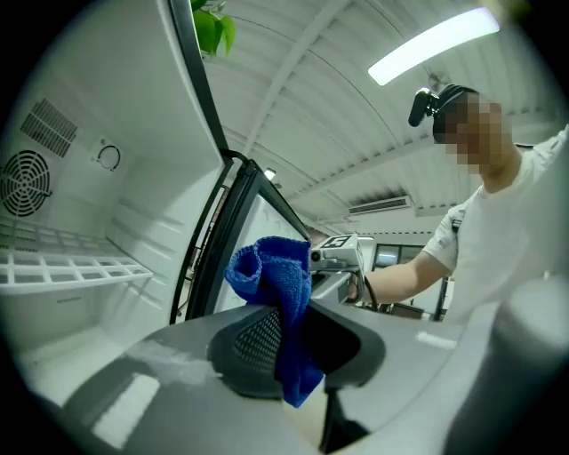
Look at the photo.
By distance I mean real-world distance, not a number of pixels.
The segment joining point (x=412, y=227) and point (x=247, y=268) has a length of 14.0ft.
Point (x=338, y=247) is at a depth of 0.7ft.
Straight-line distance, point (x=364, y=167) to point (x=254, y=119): 6.4ft.
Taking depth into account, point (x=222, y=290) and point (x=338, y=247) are 0.7ft apart.
